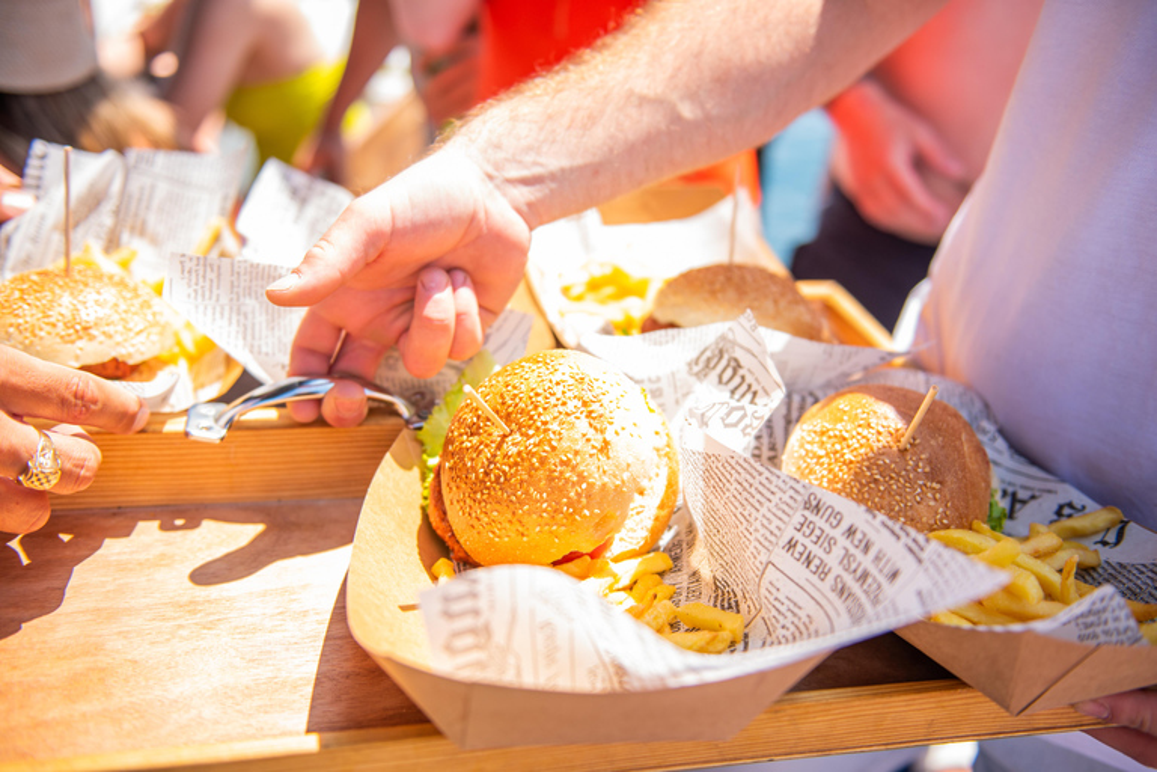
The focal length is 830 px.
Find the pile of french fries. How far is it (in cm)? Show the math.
Pixel: (650, 600)
Opposite edges: (442, 558), (740, 631)
Apparent span = √((740 - 442)² + (631 - 558)²) = 307 px
True span ≈ 13.4 cm
Distance = focal length × true span / apparent span = 830 × 13.4 / 307 = 36.2 cm
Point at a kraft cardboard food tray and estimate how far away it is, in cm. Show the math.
Pixel: (500, 707)
Opposite edges: (351, 576), (722, 739)
Apparent span = √((722 - 351)² + (739 - 576)²) = 405 px
True span ≈ 14.0 cm
Distance = focal length × true span / apparent span = 830 × 14.0 / 405 = 28.7 cm
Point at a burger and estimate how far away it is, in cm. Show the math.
Pixel: (555, 465)
Opposite edges: (428, 501), (669, 438)
Apparent span = √((669 - 428)² + (501 - 438)²) = 249 px
True span ≈ 11.4 cm
Distance = focal length × true span / apparent span = 830 × 11.4 / 249 = 38.0 cm
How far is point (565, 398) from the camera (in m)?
0.381
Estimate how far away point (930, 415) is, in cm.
41.5
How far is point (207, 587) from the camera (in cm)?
38.9
